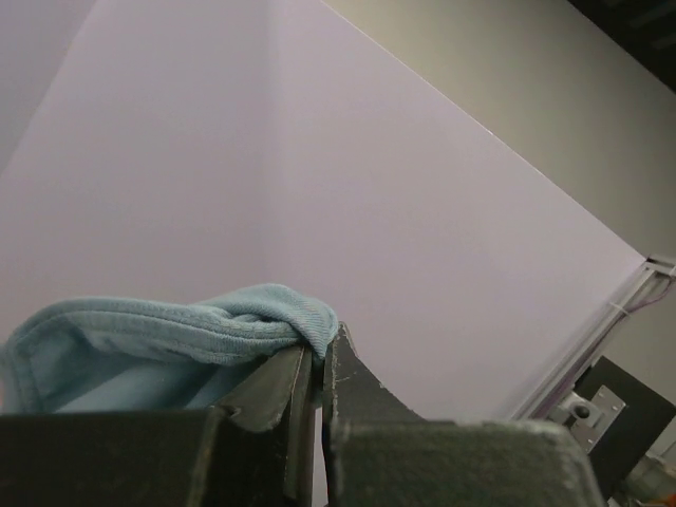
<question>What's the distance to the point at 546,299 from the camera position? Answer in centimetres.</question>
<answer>75.8 cm</answer>
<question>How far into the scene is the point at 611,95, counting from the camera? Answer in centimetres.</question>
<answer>197.4 cm</answer>
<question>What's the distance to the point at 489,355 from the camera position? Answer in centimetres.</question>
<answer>77.8 cm</answer>
